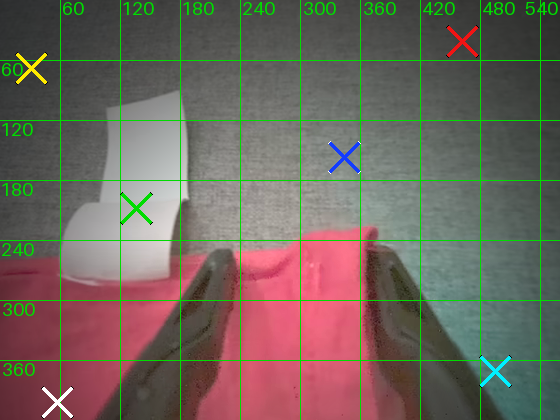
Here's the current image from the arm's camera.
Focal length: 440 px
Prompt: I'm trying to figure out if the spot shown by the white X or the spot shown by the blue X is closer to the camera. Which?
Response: the spot shown by the white X

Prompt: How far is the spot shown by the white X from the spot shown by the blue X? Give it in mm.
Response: 94 mm

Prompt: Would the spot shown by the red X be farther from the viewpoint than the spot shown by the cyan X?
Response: yes

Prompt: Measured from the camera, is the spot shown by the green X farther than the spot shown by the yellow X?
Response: no

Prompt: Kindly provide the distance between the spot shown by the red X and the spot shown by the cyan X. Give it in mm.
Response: 101 mm

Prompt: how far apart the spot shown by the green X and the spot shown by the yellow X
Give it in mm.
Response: 82 mm

